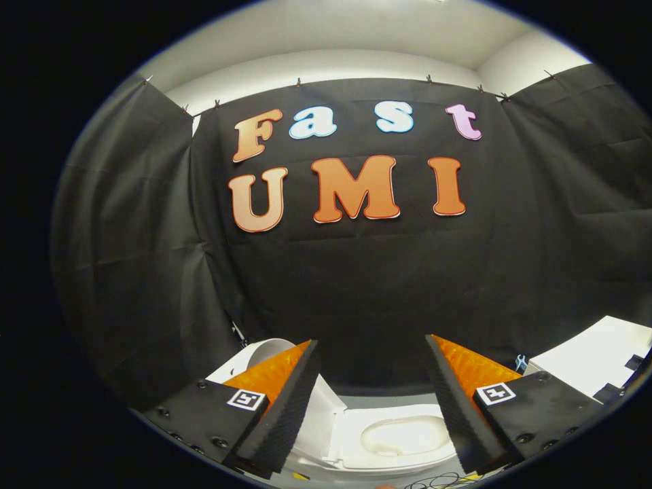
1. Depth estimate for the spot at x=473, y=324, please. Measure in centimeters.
Roughly 85.4cm from the viewpoint.
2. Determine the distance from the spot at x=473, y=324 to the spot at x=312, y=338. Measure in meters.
I'd say 0.835m.
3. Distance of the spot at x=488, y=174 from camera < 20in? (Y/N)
N.
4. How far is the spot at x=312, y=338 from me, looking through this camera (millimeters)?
Its depth is about 1061mm.
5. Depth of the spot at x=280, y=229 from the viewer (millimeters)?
Roughly 1023mm from the viewpoint.
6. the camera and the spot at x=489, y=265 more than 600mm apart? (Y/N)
Y.
